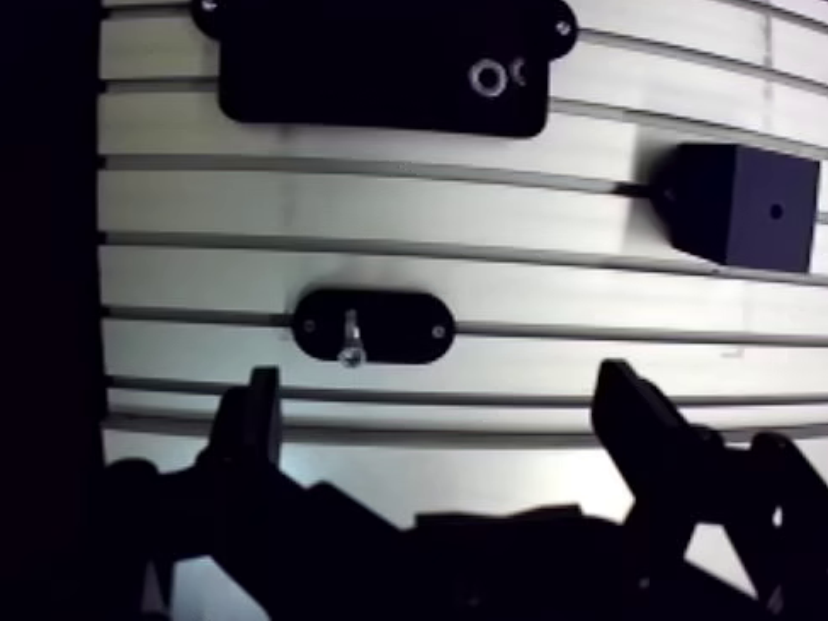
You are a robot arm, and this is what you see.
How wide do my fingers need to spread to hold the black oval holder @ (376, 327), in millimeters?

approximately 46mm

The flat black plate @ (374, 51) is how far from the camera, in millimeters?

approximately 375mm

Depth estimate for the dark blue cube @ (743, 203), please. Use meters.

approximately 0.329m

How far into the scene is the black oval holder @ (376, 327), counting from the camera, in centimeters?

approximately 40.7cm

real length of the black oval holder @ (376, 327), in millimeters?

approximately 106mm

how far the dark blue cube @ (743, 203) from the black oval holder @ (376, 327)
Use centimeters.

approximately 24.4cm

